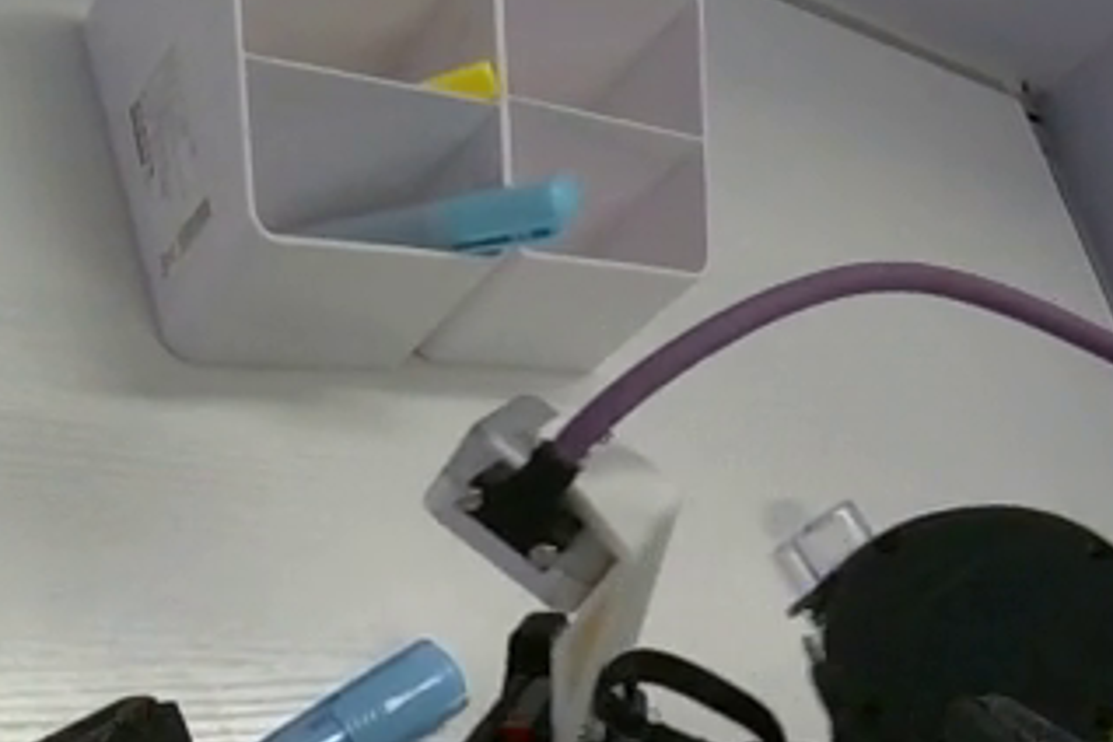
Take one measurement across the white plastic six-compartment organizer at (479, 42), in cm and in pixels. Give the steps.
Real span: about 21.8 cm
Endpoints: (89, 37), (701, 45)
Span in pixels = sqrt((701 - 89)^2 + (45 - 37)^2) = 612 px
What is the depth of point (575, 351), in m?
0.532
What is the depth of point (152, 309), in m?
0.443
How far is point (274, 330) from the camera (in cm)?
44.0
